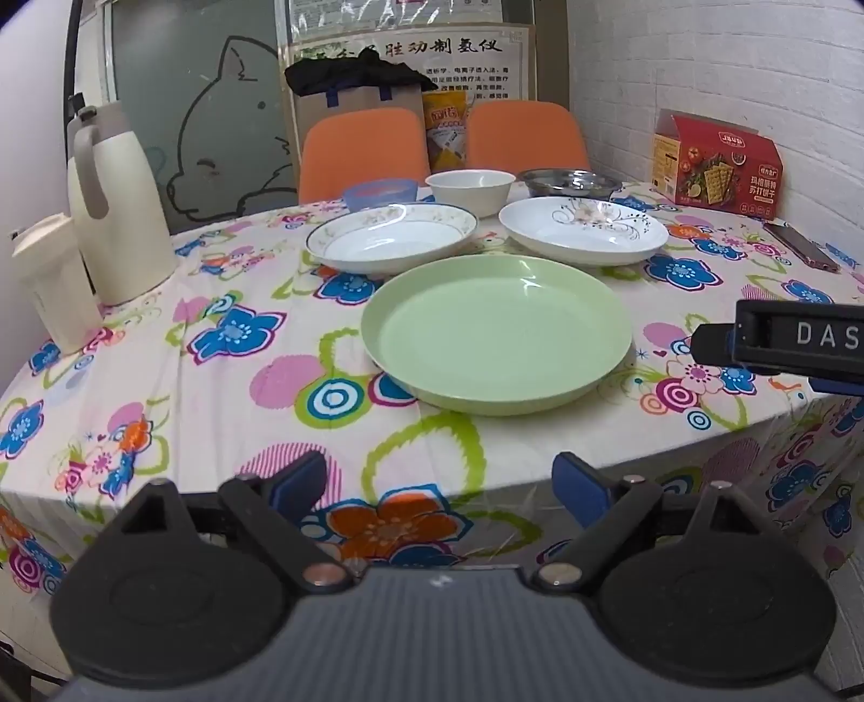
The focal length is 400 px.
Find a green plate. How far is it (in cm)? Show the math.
Pixel: (502, 335)
Edges: (361, 335), (630, 335)
Apparent size = 630 - 361 = 269 px
Actual size ≈ 17.4 cm
Distance from the camera = focal length * actual size / apparent size = 400 * 17.4 / 269 = 25.9 cm
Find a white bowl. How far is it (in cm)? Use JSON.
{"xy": [478, 191], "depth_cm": 44.2}
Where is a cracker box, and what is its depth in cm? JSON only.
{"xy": [712, 164], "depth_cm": 49.7}
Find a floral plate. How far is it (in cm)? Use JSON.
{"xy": [388, 240], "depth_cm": 42.8}
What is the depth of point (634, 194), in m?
0.59
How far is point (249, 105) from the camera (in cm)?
121.7
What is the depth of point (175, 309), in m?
0.35
